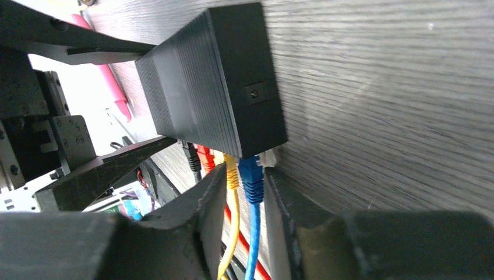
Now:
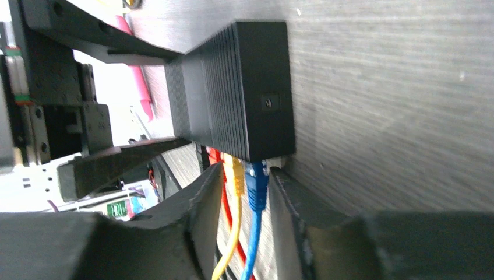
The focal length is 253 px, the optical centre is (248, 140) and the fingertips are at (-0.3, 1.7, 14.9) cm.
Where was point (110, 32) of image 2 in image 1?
[65, 28]
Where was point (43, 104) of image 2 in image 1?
[2, 118]
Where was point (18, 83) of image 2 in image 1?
out of view
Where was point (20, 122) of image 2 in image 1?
out of view
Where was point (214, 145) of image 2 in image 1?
[202, 142]
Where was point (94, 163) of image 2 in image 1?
[75, 181]
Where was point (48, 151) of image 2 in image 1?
[20, 173]
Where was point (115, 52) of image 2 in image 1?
[76, 52]
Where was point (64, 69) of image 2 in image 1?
[21, 77]
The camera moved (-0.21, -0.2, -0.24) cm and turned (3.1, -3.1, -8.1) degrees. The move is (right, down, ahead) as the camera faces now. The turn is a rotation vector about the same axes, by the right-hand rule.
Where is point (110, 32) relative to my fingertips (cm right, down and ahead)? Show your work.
Same point in image 1: (65, 28)
Lens distortion: small
With the camera's turn undone = (65, 28) rotated by (-3.1, 3.1, 8.1) degrees = (104, 25)
Disparity in y = 25 − 32 = -7 px, too small to triangulate
Depth ≈ 17.3 cm
Right of the camera = (x − centre x) × depth ÷ focal length = (110 − 248) × 17.3 ÷ 253 = -9.4 cm
Down from the camera = (y − centre y) × depth ÷ focal length = (32 − 140) × 17.3 ÷ 253 = -7.4 cm
Offset = (right, down, depth) − fingertips = (-9.4, -7.4, 17.3) − (-0.3, 1.7, 14.9) = (-9.1, -9.1, 2.4) cm
Between the fingers? no
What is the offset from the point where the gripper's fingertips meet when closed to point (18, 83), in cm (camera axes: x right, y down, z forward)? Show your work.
Same point in image 1: out of view, so can't triangulate
Depth ≈ 13.2 cm
Right of the camera ≈ -12.2 cm
Down from the camera ≈ -3.0 cm
Offset = (right, down, depth) − fingertips = (-12.2, -3.0, 13.2) − (-0.3, 1.7, 14.9) = (-11.9, -4.7, -1.7) cm
Between the fingers? no
